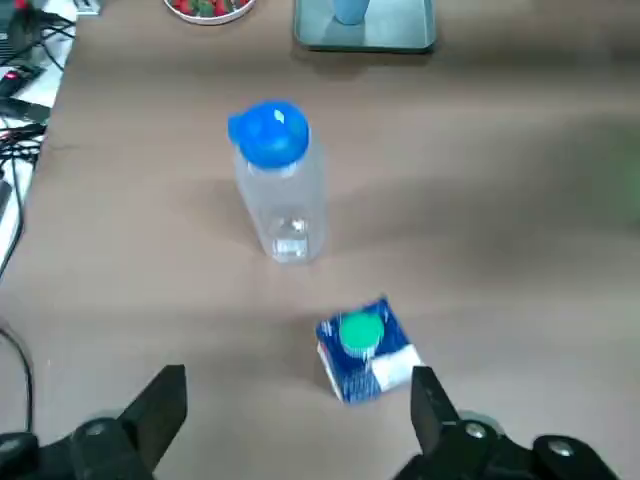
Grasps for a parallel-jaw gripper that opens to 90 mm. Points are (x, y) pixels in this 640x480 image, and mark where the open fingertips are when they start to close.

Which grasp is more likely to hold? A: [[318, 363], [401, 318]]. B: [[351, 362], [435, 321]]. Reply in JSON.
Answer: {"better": "A", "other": "finger_hits_object"}

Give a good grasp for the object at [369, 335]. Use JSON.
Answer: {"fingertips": [[318, 371], [408, 331]]}

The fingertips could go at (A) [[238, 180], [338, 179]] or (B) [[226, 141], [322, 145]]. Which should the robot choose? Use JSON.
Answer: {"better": "B", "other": "slips"}

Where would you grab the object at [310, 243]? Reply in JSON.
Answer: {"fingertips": [[226, 158], [322, 148]]}

